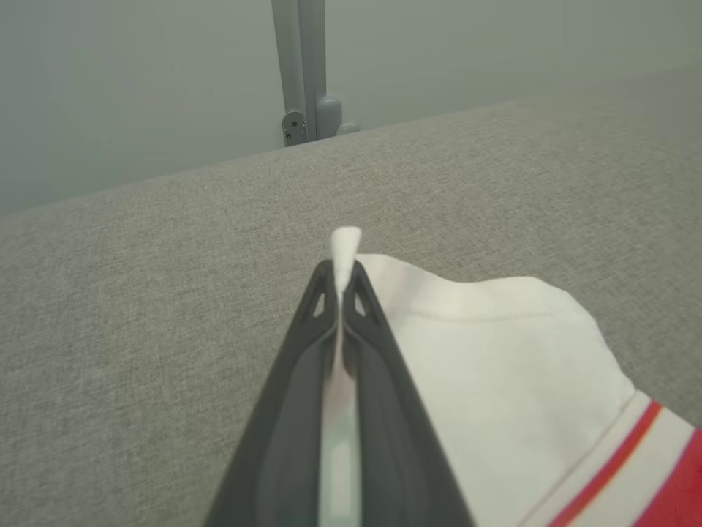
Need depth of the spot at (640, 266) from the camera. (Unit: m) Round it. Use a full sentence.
The image puts the spot at (640, 266) at a depth of 0.16 m.

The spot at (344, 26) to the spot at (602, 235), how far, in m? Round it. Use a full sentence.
The distance of the spot at (344, 26) from the spot at (602, 235) is about 0.44 m.

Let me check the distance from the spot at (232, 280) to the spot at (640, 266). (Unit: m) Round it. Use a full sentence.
The straight-line distance between the spot at (232, 280) and the spot at (640, 266) is 0.18 m.

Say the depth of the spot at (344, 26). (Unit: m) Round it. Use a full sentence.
The spot at (344, 26) appears at a camera distance of 0.46 m.

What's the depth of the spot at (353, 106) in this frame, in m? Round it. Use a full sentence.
From where the picture was taken, the spot at (353, 106) is about 0.54 m away.

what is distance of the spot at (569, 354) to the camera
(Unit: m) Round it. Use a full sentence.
The camera sees the spot at (569, 354) at a depth of 0.13 m.

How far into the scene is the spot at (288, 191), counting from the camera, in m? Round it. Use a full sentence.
By my estimate, the spot at (288, 191) is 0.19 m from the camera.

